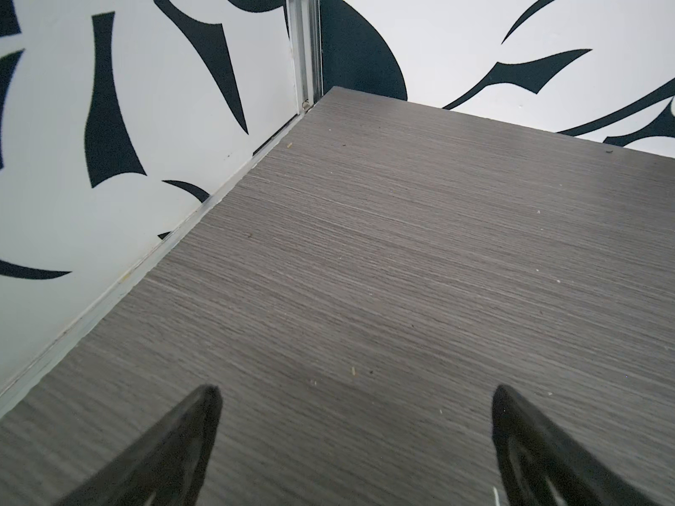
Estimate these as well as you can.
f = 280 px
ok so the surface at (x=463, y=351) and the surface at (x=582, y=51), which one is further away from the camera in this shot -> surface at (x=582, y=51)
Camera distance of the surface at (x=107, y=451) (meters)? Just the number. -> 0.149
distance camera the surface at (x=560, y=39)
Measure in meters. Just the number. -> 0.304
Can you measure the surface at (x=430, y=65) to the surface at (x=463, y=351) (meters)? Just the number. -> 0.362
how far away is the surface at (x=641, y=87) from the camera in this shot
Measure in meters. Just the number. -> 0.301
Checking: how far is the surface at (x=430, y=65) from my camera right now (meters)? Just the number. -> 0.374
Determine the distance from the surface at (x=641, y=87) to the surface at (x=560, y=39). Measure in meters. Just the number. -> 0.108
